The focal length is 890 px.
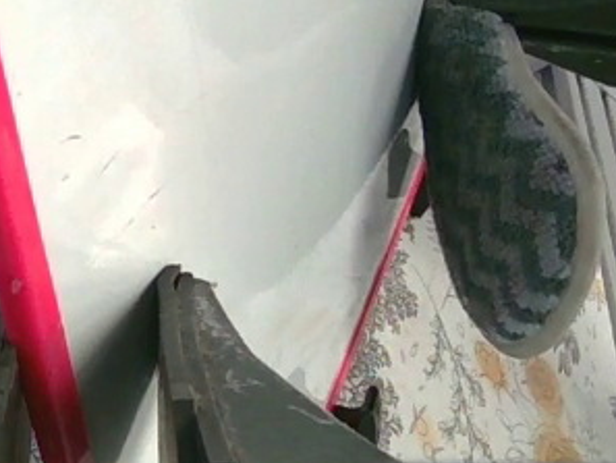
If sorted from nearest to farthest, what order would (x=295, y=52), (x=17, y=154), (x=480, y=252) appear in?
(x=17, y=154) < (x=295, y=52) < (x=480, y=252)

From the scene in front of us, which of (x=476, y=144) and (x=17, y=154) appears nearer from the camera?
(x=17, y=154)

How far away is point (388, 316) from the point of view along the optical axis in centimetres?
38.4

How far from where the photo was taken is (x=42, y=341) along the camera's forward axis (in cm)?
10.6

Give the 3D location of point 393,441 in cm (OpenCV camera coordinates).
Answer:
(2.9, 7.8, 35.3)

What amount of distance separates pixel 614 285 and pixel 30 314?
490 mm

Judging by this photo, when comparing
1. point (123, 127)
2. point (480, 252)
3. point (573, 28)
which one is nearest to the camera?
point (123, 127)

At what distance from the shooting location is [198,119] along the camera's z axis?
0.472ft

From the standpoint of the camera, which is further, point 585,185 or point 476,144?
point 476,144

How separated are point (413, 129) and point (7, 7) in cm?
29.2

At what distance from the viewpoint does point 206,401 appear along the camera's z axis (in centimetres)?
9.5

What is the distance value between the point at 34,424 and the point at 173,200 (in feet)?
0.139

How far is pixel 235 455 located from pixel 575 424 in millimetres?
401

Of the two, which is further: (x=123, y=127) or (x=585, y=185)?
(x=585, y=185)

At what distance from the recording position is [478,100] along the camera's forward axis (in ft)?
1.022

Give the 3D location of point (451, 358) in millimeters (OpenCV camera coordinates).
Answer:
(58, 53, 404)

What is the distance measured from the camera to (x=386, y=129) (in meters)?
0.308

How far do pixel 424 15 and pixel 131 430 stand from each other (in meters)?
0.238

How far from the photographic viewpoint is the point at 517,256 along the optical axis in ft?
0.944

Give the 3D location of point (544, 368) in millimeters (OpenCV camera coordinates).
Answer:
(107, 64, 456)

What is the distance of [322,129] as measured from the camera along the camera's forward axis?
0.224 meters

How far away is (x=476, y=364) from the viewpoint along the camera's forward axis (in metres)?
0.416
